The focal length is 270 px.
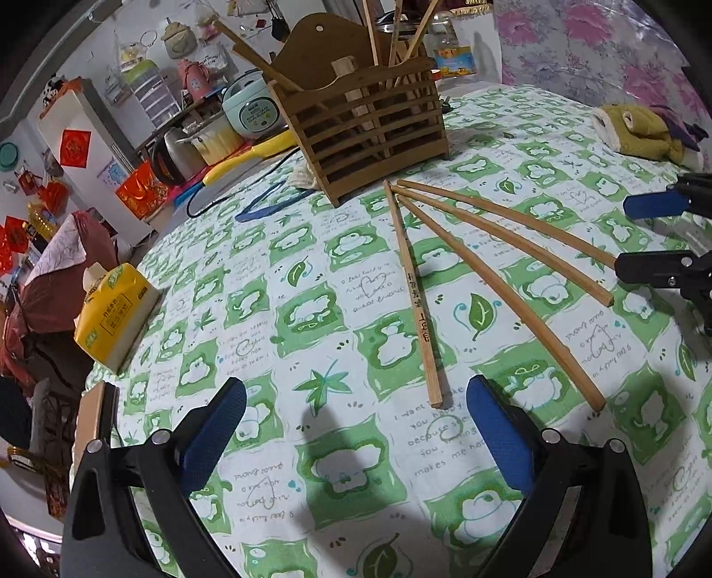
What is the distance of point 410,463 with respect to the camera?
100 mm

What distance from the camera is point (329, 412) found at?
4.99 inches

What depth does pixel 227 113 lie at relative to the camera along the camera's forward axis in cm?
61.6

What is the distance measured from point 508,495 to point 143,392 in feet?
0.887

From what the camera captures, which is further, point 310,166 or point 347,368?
point 310,166

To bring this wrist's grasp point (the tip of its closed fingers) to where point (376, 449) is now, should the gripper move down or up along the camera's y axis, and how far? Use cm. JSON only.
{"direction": "down", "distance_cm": 3.0}

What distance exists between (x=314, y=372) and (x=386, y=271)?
0.255 ft

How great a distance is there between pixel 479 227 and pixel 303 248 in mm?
139

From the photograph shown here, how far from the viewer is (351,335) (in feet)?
0.499

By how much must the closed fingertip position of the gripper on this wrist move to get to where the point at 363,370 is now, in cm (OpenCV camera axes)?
(0.3, -0.1, 0.6)

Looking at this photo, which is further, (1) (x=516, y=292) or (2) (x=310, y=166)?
(2) (x=310, y=166)

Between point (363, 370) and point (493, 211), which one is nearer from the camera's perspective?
point (363, 370)

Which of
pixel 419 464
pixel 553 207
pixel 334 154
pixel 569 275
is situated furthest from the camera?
pixel 334 154

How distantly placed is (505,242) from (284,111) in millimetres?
197

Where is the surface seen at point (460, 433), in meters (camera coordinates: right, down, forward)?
(0.044, 0.055, 0.101)

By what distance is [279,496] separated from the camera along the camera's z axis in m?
0.103

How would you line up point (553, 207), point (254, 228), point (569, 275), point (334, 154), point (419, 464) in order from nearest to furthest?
point (419, 464) < point (569, 275) < point (553, 207) < point (334, 154) < point (254, 228)

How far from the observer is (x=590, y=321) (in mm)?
105

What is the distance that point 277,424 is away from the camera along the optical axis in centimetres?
13.0

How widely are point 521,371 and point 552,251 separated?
0.086 metres

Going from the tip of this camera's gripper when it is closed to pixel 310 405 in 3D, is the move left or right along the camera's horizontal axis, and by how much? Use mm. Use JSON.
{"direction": "left", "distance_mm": 24}

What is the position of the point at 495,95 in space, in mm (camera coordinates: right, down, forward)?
(272, -411, 373)

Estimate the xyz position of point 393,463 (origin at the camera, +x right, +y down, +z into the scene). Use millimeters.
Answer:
(15, 68, 102)

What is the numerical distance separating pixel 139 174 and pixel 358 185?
1911mm

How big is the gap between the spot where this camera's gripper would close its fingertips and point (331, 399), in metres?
0.019

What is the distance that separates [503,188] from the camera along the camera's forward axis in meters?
0.190

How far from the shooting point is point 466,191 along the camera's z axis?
0.203 m
